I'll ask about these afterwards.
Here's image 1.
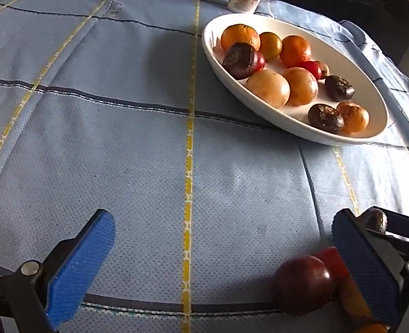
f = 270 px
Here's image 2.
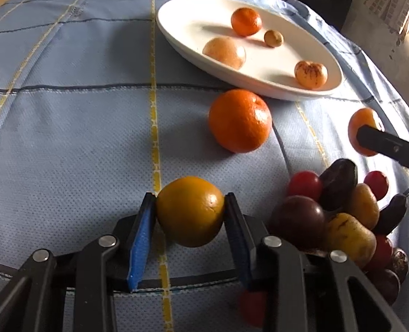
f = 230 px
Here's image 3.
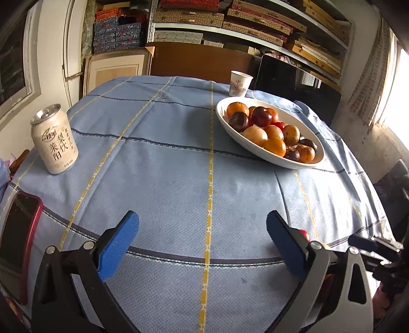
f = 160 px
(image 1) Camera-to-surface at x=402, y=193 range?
It's roughly 25.4 centimetres from the lens.
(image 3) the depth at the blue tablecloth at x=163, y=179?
The depth is 19.8 centimetres.
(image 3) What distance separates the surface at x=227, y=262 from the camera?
Its depth is about 13.7 centimetres.
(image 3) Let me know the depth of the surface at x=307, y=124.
It's roughly 44.9 centimetres from the lens.
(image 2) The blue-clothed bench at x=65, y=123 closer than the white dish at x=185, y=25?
Yes.
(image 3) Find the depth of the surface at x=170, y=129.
I'd estimate 27.7 centimetres.
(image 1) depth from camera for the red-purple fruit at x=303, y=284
About 14.1 centimetres.
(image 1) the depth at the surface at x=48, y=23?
Roughly 27.9 centimetres from the viewpoint.
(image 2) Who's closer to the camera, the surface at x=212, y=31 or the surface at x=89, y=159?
The surface at x=89, y=159, it seems.
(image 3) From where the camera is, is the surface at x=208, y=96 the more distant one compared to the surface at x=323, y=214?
Yes.
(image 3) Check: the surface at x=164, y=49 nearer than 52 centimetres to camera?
No.
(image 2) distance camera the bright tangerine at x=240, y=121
Depth: 14.6 centimetres.
